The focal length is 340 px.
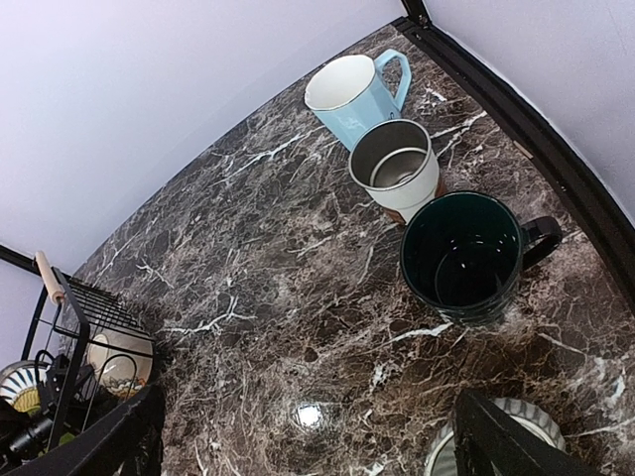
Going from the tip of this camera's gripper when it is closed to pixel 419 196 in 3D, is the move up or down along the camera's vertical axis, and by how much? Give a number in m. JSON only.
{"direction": "up", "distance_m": 0.088}

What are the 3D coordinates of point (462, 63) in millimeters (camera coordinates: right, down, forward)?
(219, -248, 405)

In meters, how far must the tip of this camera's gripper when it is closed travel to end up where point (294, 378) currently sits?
0.26

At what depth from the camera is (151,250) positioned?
61.5 centimetres

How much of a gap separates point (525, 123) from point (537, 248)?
18.1 cm

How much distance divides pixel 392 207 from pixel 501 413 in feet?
0.80

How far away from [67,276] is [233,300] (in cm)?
83.6

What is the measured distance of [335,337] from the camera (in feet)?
1.09

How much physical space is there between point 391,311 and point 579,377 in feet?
0.60

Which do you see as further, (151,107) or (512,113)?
(151,107)

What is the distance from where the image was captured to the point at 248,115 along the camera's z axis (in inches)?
24.19

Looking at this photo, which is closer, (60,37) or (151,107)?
(60,37)

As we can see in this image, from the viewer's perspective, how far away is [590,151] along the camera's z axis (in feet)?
0.87

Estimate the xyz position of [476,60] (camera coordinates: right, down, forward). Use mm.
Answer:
(248, -261, 412)

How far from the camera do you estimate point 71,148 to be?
1.931 feet

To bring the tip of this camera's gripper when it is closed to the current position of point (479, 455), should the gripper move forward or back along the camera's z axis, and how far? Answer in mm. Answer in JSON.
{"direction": "back", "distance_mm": 17}

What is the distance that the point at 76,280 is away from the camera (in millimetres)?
829

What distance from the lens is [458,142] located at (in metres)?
0.34

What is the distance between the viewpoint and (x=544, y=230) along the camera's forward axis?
0.20 meters

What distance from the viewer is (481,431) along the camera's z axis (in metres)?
0.07

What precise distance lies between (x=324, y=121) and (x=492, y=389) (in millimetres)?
293

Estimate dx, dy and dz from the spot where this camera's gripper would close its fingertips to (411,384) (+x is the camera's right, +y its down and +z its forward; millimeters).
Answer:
(90, 76, 177)

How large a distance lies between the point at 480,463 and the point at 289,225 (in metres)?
0.37

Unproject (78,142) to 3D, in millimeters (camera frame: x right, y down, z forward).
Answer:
(-482, -202, 583)

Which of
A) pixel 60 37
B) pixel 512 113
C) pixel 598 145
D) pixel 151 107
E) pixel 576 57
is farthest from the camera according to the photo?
pixel 151 107

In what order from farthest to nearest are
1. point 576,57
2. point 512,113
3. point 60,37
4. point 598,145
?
point 60,37, point 512,113, point 598,145, point 576,57
